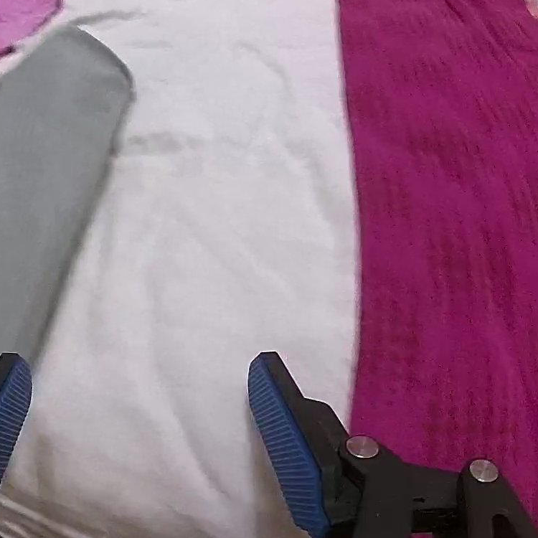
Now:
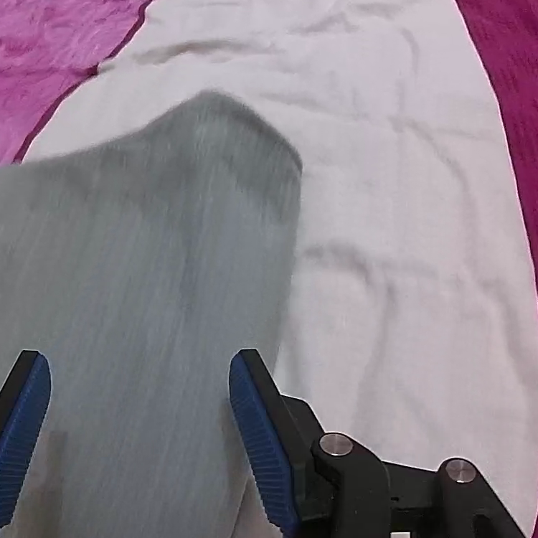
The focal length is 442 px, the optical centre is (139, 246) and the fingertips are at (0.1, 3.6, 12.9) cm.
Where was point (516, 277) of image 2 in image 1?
[327, 138]
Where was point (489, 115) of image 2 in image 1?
[325, 28]
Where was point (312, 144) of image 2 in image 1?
[155, 70]
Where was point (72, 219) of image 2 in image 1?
out of view
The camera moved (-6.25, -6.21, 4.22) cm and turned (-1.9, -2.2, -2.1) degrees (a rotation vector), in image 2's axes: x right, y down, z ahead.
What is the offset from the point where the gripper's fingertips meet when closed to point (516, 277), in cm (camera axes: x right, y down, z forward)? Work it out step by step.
Same point in image 1: (327, 138)
Lens distortion: too large to triangulate
Depth ~ 12.8 cm
Right of the camera ~ 15.1 cm
Down from the camera ~ 1.3 cm
From the fingertips = (right, down, depth) - fingertips = (15.1, 1.3, 12.8) - (0.1, 3.6, 12.9) = (15.0, -2.3, -0.1) cm
Would closing now pinch that exact spot? no
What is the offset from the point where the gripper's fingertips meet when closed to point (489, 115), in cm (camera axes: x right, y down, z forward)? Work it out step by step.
Same point in image 1: (325, 28)
Lens distortion: too large to triangulate
Depth ~ 17.3 cm
Right of the camera ~ 18.8 cm
Down from the camera ~ -7.0 cm
From the fingertips = (right, down, depth) - fingertips = (18.8, -7.0, 17.3) - (0.1, 3.6, 12.9) = (18.7, -10.6, 4.4) cm
Would closing now pinch that exact spot? no
